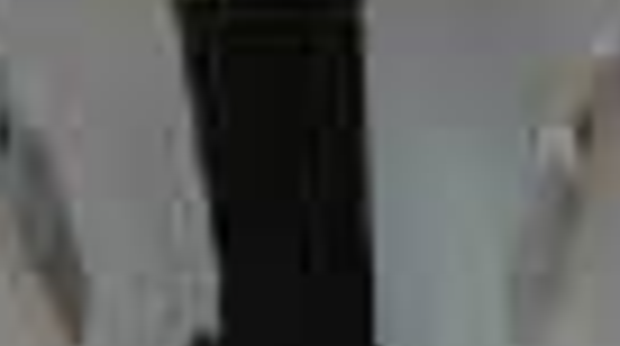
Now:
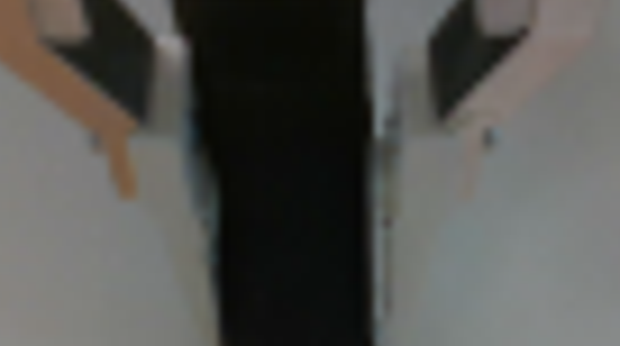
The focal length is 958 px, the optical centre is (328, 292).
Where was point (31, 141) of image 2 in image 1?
out of view
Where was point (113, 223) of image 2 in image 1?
out of view
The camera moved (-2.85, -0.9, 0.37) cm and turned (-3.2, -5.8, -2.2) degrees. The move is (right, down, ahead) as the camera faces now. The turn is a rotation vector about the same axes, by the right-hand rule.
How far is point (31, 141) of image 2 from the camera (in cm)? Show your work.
Same point in image 1: out of view, so can't triangulate
Depth by eye: about 22.5 cm
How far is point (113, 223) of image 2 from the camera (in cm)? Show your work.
Same point in image 1: out of view, so can't triangulate
Depth by eye: about 23.6 cm
